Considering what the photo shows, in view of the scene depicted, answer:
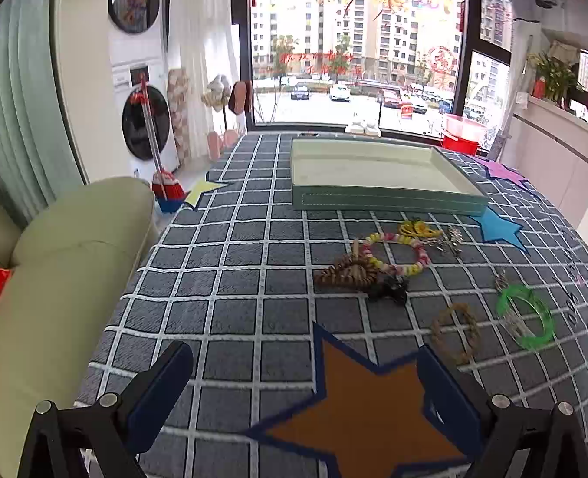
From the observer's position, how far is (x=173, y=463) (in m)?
0.11

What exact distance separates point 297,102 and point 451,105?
4.283 ft

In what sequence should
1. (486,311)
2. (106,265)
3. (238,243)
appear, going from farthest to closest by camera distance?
(106,265)
(238,243)
(486,311)

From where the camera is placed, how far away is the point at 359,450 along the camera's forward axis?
0.402ft

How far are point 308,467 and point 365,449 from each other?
1.46 inches

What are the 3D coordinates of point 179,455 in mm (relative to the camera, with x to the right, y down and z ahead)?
(-76, 134, 117)

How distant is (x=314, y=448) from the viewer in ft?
0.41

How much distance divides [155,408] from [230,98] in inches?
74.83

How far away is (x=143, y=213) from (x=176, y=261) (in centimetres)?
35.8

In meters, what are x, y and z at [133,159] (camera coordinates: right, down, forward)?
(-0.921, -0.477, 1.295)

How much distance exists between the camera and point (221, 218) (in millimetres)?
324

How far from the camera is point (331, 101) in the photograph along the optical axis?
197.1 cm

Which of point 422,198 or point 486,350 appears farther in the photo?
point 422,198

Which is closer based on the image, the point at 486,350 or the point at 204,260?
the point at 486,350

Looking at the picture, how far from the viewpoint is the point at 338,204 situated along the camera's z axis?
328 millimetres

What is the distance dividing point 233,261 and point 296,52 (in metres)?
2.09

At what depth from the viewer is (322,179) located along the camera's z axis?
399 mm

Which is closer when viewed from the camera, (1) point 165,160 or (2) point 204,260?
(2) point 204,260

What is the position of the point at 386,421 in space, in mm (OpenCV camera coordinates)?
(60, 117, 137)

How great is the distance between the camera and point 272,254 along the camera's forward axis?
0.27 meters

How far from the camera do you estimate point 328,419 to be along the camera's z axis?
14.2 centimetres

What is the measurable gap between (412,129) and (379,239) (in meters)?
2.15

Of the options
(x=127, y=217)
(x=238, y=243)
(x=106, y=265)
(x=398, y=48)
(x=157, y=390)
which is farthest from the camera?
(x=398, y=48)
